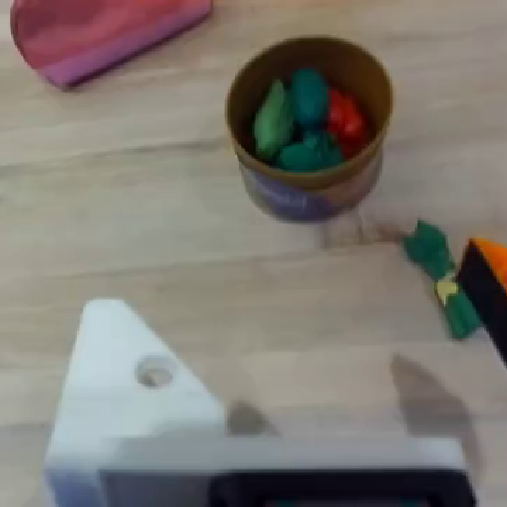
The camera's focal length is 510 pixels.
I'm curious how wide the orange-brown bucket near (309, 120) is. The orange-brown bucket near (309, 120): about 5.6 inches.
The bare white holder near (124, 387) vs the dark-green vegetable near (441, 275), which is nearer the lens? Should be the bare white holder.
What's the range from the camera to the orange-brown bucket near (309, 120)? It's 18.7 inches away.
